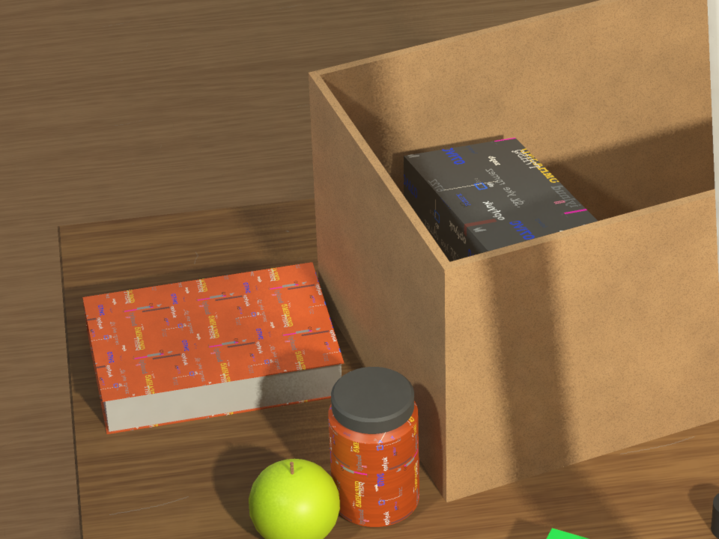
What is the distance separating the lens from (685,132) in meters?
2.030

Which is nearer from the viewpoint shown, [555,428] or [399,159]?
[555,428]

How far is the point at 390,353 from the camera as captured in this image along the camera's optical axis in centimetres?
184.1

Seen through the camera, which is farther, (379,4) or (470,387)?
(379,4)

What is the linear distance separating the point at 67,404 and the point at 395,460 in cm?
114.0

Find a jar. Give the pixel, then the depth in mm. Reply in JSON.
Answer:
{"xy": [374, 446], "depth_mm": 1727}

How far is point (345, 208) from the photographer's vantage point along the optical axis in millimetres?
1854

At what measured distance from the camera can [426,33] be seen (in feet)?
11.158

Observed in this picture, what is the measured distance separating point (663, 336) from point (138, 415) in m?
0.403

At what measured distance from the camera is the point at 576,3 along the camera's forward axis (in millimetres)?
3449

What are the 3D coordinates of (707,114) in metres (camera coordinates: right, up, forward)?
(0.288, 0.128, 2.028)

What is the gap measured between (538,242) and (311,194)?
1449 millimetres

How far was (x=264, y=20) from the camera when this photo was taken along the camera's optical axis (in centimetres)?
343.8

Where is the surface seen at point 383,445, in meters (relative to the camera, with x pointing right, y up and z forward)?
(0.017, -0.124, 1.727)

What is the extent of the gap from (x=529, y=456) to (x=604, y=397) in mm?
71

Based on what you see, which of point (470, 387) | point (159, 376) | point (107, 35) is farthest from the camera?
point (107, 35)

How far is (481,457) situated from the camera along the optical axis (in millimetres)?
1788

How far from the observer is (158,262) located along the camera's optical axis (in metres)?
2.033
